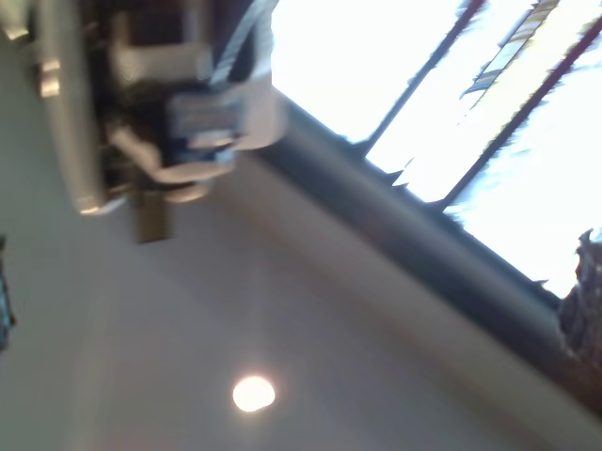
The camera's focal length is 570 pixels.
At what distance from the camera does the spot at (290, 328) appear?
About 1.93 meters.
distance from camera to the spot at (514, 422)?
About 2.07 meters.
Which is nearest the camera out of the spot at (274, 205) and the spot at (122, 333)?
The spot at (122, 333).
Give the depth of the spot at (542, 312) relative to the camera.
About 2.04 meters.
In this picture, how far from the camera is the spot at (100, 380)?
About 1.64 meters.
